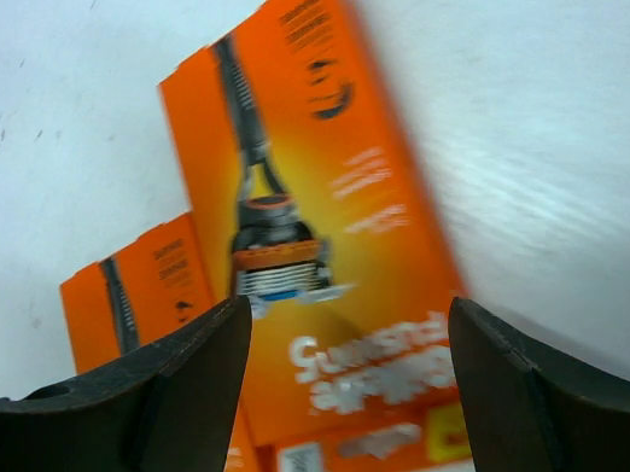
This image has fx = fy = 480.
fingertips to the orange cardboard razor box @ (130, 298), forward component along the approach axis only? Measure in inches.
~1.7 in

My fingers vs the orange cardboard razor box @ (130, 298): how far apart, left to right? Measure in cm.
left 10.3 cm

